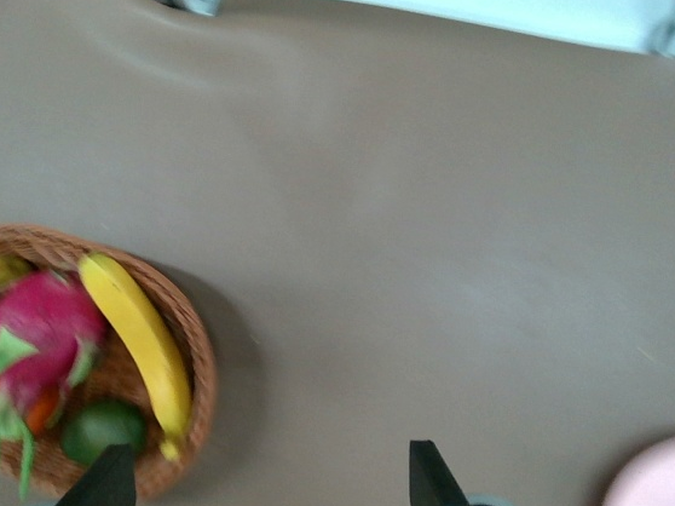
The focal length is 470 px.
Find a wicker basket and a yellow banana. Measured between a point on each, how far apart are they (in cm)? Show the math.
Wicker basket: pixel (22, 236), depth ~ 46.8 cm
Yellow banana: pixel (138, 340), depth ~ 43.5 cm
Gap in the image plane ~ 16.4 cm
Depth gap = 46.8 - 43.5 = 3.3 cm
Straight-line distance = sqrt(gap in the image plane**2 + depth gap**2) = sqrt(16.4**2 + 3.3**2) = 16.7 cm
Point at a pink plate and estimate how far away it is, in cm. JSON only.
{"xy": [653, 498], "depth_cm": 41.3}
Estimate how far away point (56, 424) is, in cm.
48.5
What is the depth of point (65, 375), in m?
0.44
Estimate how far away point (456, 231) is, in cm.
46.0
